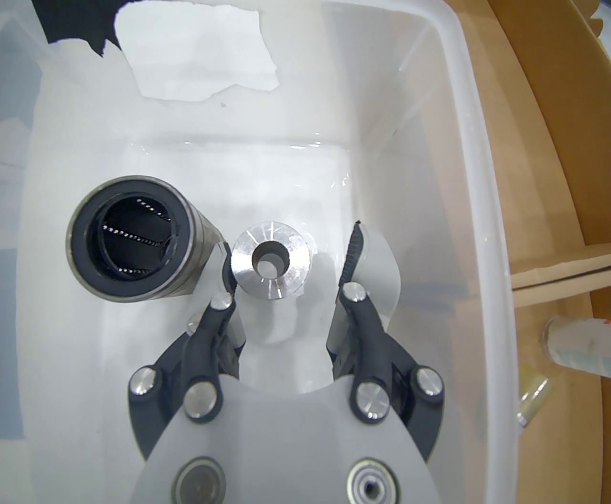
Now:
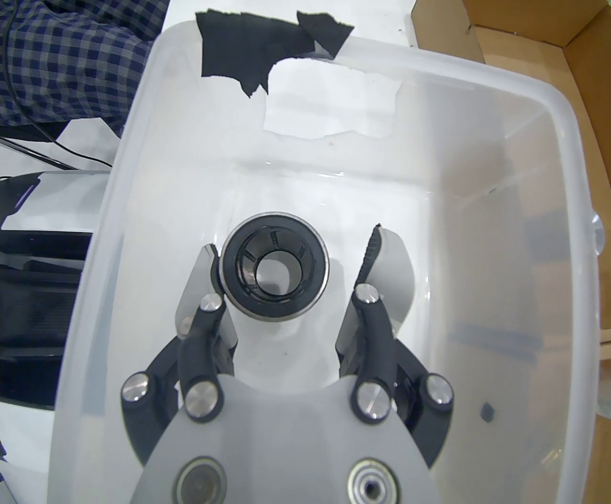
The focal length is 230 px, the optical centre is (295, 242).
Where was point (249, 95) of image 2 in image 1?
[101, 54]
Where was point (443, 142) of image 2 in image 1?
[340, 87]
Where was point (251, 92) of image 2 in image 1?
[102, 50]
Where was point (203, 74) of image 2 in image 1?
[49, 41]
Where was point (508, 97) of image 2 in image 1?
[384, 15]
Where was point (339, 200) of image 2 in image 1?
[252, 170]
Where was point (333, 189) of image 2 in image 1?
[244, 159]
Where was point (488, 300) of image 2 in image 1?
[402, 252]
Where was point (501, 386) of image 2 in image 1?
[424, 344]
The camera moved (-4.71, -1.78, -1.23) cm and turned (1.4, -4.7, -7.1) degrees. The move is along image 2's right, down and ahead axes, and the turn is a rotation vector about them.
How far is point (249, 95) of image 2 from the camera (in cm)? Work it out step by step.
Same point in image 1: (101, 54)
Lens distortion: too large to triangulate
Estimated depth ≈ 12.3 cm
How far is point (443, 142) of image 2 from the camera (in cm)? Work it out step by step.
Same point in image 1: (340, 87)
Lens distortion: too large to triangulate
Estimated depth ≈ 13.9 cm
